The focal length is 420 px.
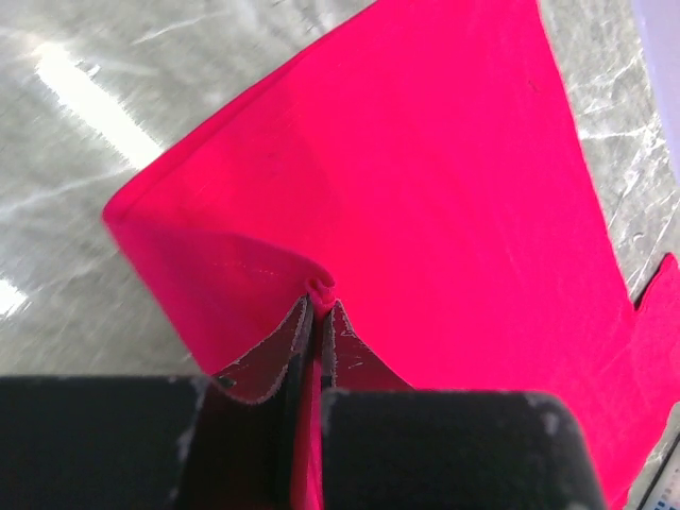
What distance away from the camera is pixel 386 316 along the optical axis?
27.9 cm

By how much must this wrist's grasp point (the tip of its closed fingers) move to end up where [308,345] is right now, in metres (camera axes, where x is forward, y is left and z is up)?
(-0.051, 0.001, -0.003)

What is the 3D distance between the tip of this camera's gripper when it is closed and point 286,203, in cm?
9.6

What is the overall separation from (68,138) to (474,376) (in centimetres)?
31.4

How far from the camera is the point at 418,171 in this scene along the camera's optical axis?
27.1 centimetres

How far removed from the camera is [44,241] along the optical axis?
7.03 inches

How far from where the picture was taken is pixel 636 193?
1.387 ft

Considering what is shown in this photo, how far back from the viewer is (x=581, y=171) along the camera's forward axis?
0.363m

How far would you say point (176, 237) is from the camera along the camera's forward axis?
0.204 metres

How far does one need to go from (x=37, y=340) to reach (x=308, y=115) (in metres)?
0.171

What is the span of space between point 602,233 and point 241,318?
35.7 cm

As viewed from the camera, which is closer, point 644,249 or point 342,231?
point 342,231

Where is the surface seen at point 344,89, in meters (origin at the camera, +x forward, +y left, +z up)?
(0.235, -0.004, 0.095)

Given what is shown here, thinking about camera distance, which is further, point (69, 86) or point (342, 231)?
point (342, 231)

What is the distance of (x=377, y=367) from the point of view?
86 millimetres

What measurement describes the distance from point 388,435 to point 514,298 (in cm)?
34.6

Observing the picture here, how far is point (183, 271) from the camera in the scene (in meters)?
0.208

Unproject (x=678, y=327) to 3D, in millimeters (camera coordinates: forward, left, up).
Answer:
(526, -435, -90)

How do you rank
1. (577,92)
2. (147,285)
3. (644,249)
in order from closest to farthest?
(147,285)
(577,92)
(644,249)

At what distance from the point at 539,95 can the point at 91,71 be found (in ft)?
0.982

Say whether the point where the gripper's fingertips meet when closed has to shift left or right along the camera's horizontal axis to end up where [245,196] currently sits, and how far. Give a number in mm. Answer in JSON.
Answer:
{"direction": "left", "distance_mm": 42}

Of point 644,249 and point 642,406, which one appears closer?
point 644,249

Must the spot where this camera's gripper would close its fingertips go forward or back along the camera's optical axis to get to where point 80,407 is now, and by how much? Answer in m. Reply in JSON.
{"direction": "back", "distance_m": 0.117}

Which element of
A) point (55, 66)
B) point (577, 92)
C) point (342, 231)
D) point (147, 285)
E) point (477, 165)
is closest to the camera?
point (55, 66)

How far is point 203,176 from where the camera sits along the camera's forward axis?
0.205 meters

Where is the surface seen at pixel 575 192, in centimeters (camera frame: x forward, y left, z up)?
(36.3, -20.8, 5.7)

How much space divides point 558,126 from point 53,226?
0.352 metres
